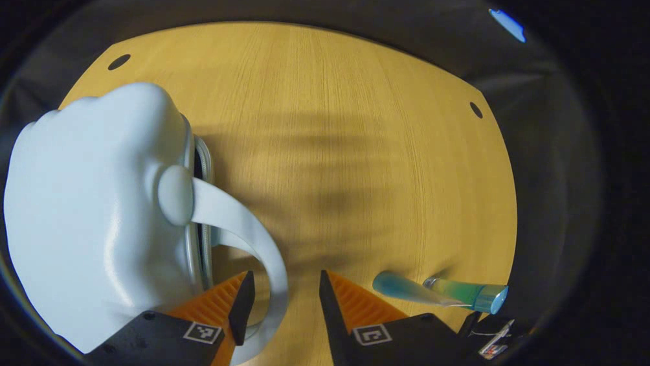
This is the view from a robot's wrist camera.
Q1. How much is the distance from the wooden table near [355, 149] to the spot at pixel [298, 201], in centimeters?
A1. The distance from the wooden table near [355, 149] to the spot at pixel [298, 201] is 10.7 cm.

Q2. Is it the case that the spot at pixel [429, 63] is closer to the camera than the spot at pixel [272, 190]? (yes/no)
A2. No

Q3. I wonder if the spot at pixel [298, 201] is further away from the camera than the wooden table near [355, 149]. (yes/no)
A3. No

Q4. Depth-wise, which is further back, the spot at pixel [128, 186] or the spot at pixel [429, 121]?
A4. Of the spot at pixel [128, 186] and the spot at pixel [429, 121], the one with the larger depth is the spot at pixel [429, 121].

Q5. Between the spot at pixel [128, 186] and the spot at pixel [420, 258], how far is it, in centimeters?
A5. The spot at pixel [420, 258] and the spot at pixel [128, 186] are 32.1 cm apart.

